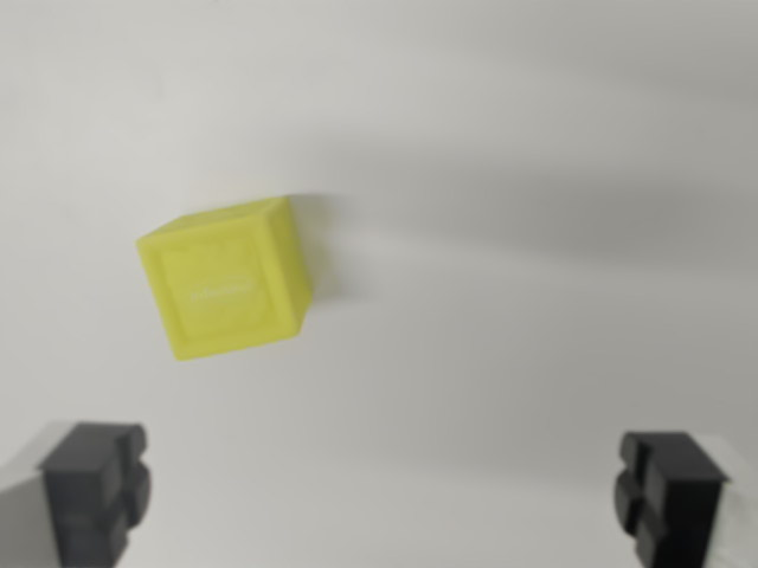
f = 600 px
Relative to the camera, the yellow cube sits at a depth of 25 centimeters.
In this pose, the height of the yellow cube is 5 centimeters.
